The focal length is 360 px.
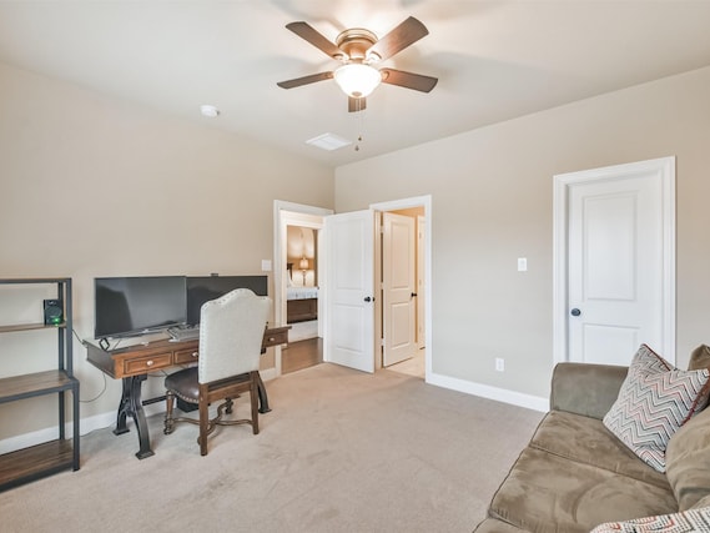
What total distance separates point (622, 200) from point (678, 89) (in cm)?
82

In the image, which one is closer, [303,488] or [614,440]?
[614,440]

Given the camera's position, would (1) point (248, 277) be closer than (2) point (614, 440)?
No

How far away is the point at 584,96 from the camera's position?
9.41ft

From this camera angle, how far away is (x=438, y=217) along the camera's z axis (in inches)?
151

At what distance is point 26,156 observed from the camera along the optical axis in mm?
2536

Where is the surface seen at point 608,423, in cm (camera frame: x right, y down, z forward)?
(122, 76, 171)

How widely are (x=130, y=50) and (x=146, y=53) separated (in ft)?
0.30

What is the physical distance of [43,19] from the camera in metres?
2.01

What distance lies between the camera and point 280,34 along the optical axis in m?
2.11

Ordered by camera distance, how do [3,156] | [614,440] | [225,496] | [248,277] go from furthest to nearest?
[248,277] > [3,156] > [225,496] > [614,440]

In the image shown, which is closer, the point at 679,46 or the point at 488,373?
the point at 679,46

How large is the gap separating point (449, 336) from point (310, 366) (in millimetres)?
1858

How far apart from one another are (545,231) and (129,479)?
3.57 metres

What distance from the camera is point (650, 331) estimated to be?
108 inches

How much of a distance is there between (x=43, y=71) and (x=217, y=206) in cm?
156

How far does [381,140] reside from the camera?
3849 millimetres

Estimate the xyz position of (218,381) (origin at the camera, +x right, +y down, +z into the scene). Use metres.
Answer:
(-0.99, 0.84, 2.63)

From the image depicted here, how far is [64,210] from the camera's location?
2701 mm

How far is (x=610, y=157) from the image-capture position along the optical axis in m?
2.83

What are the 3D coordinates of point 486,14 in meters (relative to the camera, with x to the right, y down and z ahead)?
(0.71, -1.36, 1.93)

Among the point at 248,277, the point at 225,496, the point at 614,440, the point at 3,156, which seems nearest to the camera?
the point at 614,440

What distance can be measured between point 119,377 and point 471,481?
7.51ft
